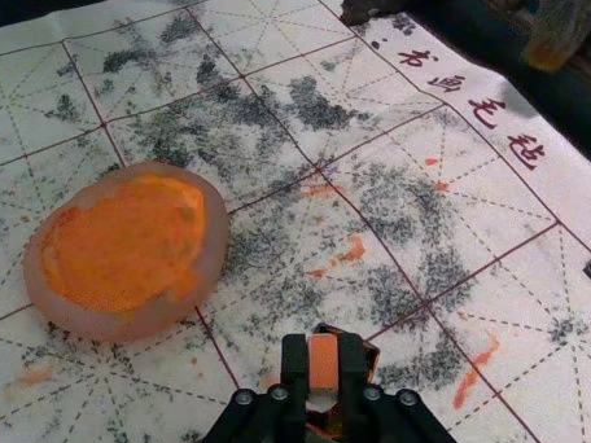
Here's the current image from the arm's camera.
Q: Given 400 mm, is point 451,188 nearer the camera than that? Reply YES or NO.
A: YES.
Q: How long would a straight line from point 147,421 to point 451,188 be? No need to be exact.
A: 197 mm.
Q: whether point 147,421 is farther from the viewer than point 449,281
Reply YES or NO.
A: NO.
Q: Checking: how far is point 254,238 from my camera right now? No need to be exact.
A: 277 mm.
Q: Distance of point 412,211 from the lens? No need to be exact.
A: 282 mm.
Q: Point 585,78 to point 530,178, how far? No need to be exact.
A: 62 mm.
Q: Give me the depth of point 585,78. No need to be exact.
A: 273 mm.
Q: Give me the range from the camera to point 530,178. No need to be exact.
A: 297 mm.
